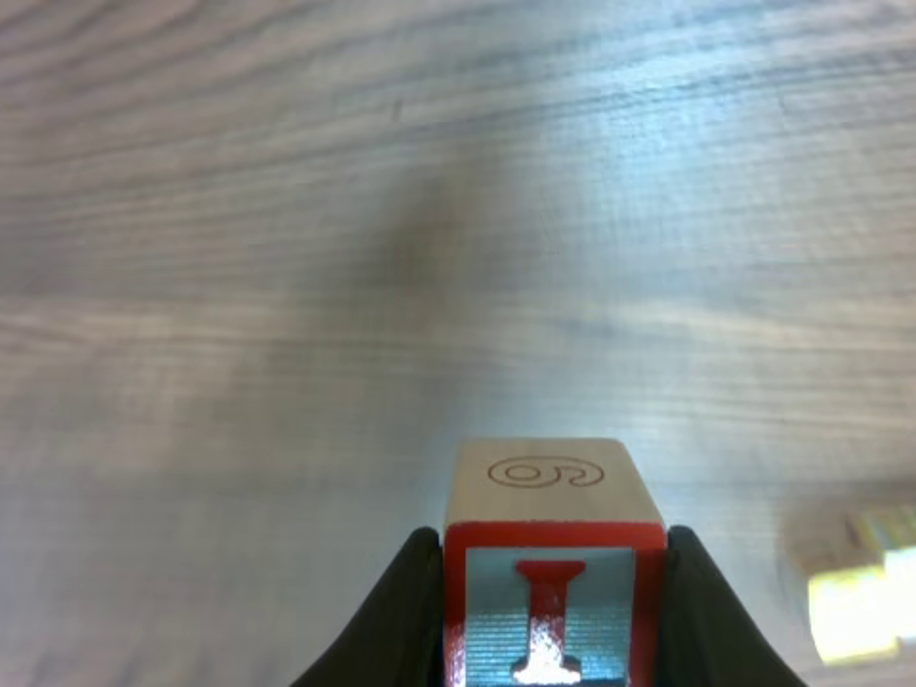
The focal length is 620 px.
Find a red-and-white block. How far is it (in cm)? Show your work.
Position in the image: (554, 542)
Endpoints: (445, 562), (663, 562)
Apparent size = 663 - 445 = 218 px
Actual size ≈ 2.8 cm
Depth = focal length * actual size / apparent size = 620 * 2.8 / 218 = 8.0 cm
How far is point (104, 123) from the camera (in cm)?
21.2
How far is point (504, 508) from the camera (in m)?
0.082
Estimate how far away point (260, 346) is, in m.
0.234
